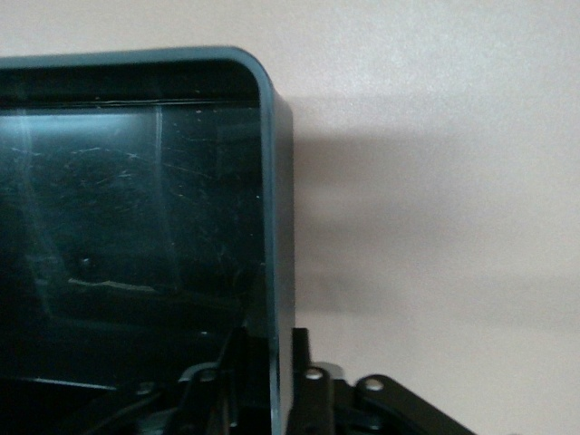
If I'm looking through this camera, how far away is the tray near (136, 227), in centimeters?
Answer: About 23.3 cm
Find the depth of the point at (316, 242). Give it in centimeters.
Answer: About 22.7 cm
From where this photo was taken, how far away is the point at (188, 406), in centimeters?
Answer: About 9.6 cm
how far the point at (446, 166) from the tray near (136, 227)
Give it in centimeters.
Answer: About 19.8 cm
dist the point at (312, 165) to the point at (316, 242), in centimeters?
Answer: About 5.0 cm
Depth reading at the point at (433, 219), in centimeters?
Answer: About 21.1 cm
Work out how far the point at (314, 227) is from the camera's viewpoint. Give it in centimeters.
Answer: About 22.5 cm
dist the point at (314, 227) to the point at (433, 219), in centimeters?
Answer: About 7.3 cm
